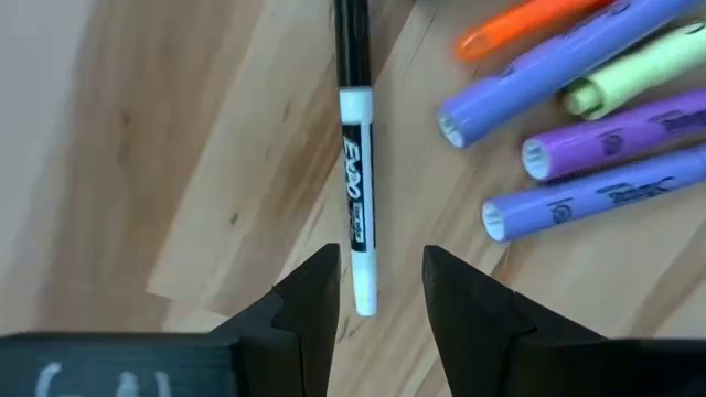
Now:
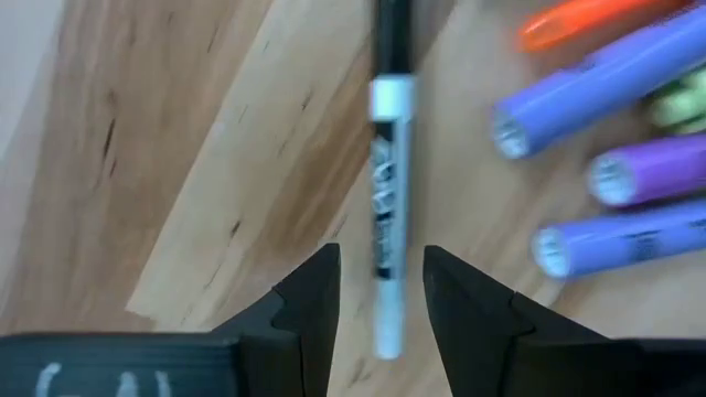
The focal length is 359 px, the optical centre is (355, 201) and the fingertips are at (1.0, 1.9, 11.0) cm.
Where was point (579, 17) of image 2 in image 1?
[502, 32]
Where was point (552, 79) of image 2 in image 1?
[483, 83]
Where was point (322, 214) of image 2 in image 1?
[306, 199]
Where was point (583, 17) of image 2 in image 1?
[505, 32]
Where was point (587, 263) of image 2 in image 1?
[522, 227]
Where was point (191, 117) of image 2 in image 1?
[192, 127]
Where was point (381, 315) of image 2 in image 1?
[359, 281]
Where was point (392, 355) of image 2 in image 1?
[369, 313]
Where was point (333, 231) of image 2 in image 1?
[316, 212]
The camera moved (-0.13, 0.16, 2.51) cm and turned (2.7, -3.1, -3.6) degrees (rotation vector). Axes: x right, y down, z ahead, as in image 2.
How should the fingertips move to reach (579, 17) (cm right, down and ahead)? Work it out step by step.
In image 1: (502, 32)
Lens distortion: small
Without the rotation = (502, 32) rotated by (-2.7, 3.1, 3.6) degrees = (532, 58)
Disparity in x = 532 − 579 = -47 px
Pixels from centre = 532 − 355 = 177 px
Depth = (focal length × move right − pixels from centre × move ahead) ÷ disparity = (359 × (-0.13) − 177 × 2.51) ÷ (-47) = (-46.67 − 444.27) ÷ (-47) = -490.94 ÷ (-47) = 10.4 cm
Right of the camera = (x − centre x) × depth ÷ focal length = (579 − 355) × 10.4 ÷ 359 = 6.5 cm
Down from the camera = (y − centre y) × depth ÷ focal length = (17 − 201) × 10.4 ÷ 359 = -5.3 cm
From the fingertips = (right, down, depth) − fingertips = (6.5, -5.3, 10.4) − (1.0, 1.9, 11.0) = (5.5, -7.2, -0.6) cm
Between the fingers? no
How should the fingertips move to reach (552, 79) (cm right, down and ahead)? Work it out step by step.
In image 1: (483, 83)
Lens distortion: small
Without the rotation = (483, 83) rotated by (-2.7, 3.1, 3.6) degrees = (510, 108)
Disparity in x = 510 − 552 = -42 px
Pixels from centre = 510 − 355 = 155 px
Depth = (focal length × move right − pixels from centre × move ahead) ÷ disparity = (359 × (-0.13) − 155 × 2.51) ÷ (-42) = (-46.67 − 389.05) ÷ (-42) = -435.72 ÷ (-42) = 10.4 cm
Right of the camera = (x − centre x) × depth ÷ focal length = (552 − 355) × 10.4 ÷ 359 = 5.7 cm
Down from the camera = (y − centre y) × depth ÷ focal length = (79 − 201) × 10.4 ÷ 359 = -3.5 cm
From the fingertips = (right, down, depth) − fingertips = (5.7, -3.5, 10.4) − (1.0, 1.9, 11.0) = (4.7, -5.4, -0.6) cm
Between the fingers? no
